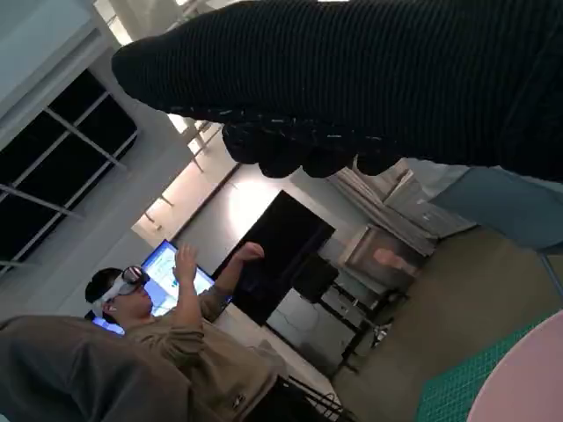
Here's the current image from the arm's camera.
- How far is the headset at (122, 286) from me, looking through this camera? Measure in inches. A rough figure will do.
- 44 inches
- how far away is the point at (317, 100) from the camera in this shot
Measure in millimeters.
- 66 millimeters
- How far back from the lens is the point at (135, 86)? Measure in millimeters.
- 85 millimeters
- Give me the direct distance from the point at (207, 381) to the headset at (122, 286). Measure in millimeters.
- 433 millimeters
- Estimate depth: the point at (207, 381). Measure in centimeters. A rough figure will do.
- 91 centimeters
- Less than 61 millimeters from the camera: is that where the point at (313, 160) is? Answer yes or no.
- no
